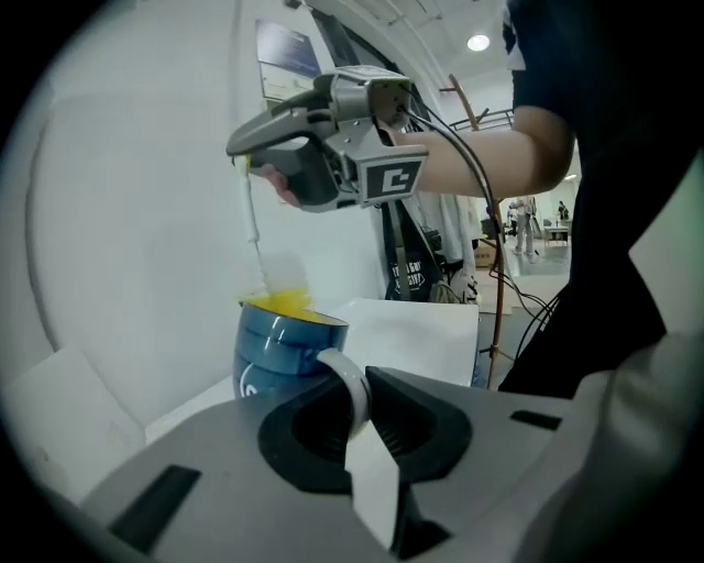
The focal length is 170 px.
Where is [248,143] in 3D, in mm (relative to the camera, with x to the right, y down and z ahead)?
(-98, -128, 110)

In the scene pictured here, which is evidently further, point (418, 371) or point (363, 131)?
point (418, 371)

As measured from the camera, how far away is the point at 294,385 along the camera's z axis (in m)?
0.07

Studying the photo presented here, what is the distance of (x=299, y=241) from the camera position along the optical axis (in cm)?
46.8

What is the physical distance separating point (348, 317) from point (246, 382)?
0.41 metres

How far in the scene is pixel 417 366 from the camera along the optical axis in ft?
0.86

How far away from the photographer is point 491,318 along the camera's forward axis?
4.242 ft

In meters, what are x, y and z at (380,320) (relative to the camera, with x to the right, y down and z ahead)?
(0.068, 0.102, 0.433)

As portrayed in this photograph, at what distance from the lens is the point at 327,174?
0.14 metres

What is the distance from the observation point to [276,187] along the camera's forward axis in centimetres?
13.9

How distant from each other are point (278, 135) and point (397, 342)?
1.245 ft

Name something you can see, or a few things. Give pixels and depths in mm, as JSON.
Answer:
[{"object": "white handle", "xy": [350, 385], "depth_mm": 86}]

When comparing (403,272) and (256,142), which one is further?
(403,272)

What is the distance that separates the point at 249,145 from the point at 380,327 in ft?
1.36

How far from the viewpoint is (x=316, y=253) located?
20.02 inches

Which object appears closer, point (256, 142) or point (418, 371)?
point (256, 142)

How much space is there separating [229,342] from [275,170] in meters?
0.39

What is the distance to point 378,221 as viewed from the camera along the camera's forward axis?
674 millimetres
